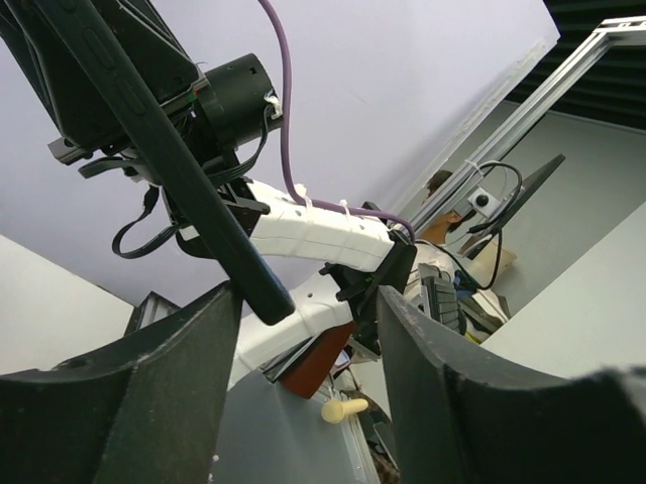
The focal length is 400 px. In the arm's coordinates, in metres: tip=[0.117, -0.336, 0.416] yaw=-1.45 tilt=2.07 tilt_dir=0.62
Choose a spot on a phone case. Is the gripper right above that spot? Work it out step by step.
Phone case: pixel (167, 162)
Going straight down, the gripper lands: below the image
Offset right in the image ≈ -0.062 m
Offset up in the image ≈ -0.024 m, ignoring height (the point only appears above the landing spot because of the viewpoint)
Image right, in the arm's axes = (cos(yaw), sin(yaw)) = (cos(-1.45), sin(-1.45)) = (0.121, -0.993)
Image up, in the arm's axes = (-sin(yaw), cos(yaw)) = (0.993, 0.121)
Move = offset right · image right + offset up · image up = -0.062 · (0.121, -0.993) + (-0.024) · (0.993, 0.121) = (-0.031, 0.059) m
Goal = tip + move = (0.117, -0.336) + (-0.031, 0.059) = (0.086, -0.277) m
Distance to move = √((-0.031)² + 0.059²) = 0.067 m
Lined up (within 0.02 m)? 0.067 ≥ 0.02, so no
